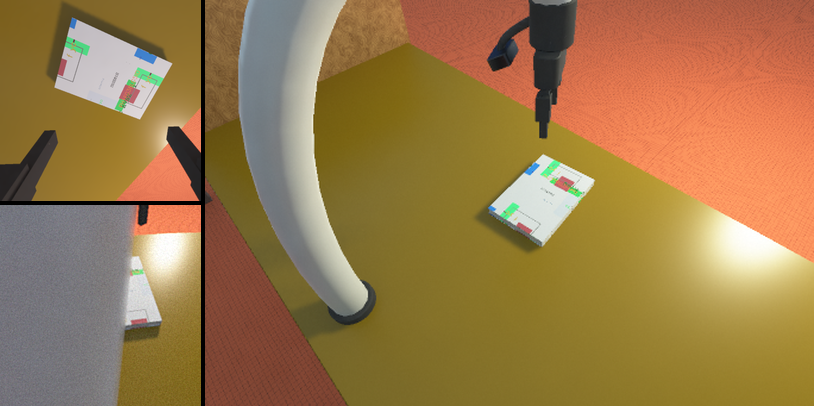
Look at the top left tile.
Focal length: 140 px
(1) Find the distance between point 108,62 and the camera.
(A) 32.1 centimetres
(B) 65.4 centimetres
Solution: A
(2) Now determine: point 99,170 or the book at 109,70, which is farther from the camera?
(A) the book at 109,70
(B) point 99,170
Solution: B
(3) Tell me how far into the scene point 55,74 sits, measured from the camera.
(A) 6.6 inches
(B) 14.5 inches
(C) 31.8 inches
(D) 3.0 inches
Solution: B
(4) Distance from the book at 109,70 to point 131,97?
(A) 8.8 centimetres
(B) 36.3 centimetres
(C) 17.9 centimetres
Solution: A
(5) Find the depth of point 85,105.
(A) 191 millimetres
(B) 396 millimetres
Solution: B
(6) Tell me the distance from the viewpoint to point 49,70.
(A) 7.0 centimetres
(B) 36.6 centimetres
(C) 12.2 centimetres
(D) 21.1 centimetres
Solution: B
